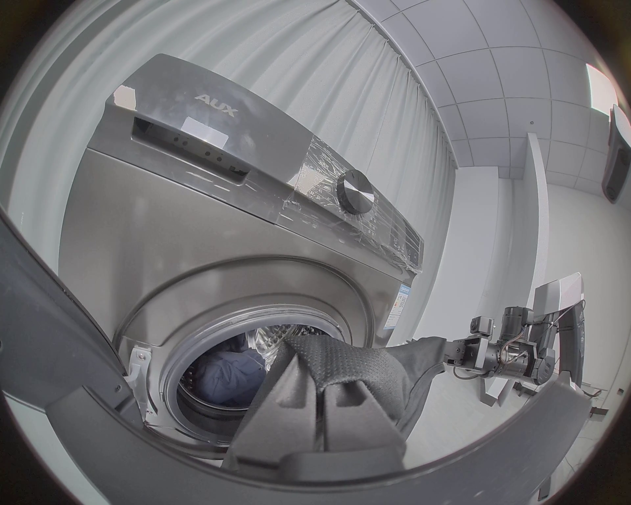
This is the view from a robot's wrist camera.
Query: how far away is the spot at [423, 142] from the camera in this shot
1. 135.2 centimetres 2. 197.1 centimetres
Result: 1.
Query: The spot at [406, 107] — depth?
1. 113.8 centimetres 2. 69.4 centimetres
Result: 1.
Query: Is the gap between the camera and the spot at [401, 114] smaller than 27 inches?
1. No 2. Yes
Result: 1.
